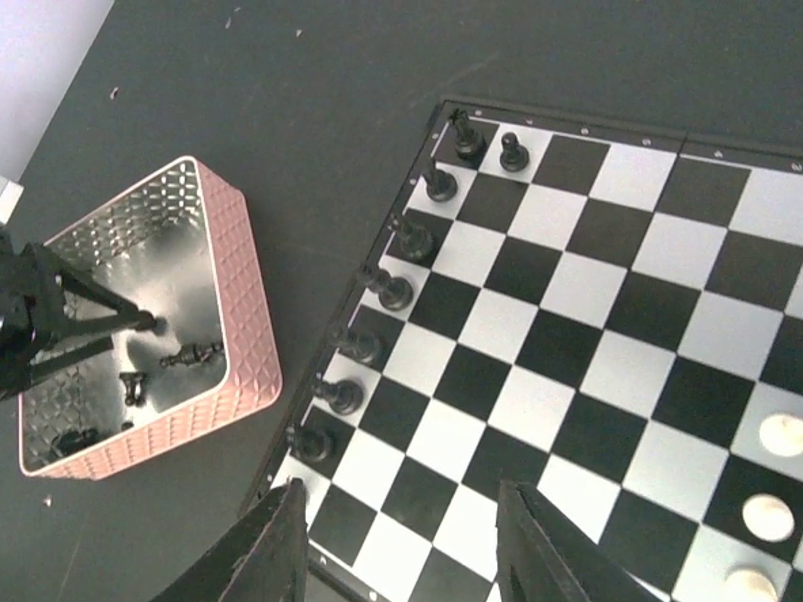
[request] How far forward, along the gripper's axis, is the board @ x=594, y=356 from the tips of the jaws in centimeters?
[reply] 14.6 cm forward.
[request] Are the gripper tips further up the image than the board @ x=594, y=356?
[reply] No.
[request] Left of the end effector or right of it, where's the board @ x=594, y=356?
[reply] Right.
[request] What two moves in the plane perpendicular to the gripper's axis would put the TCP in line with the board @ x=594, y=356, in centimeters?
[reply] 9.1 cm right / 4.8 cm down.
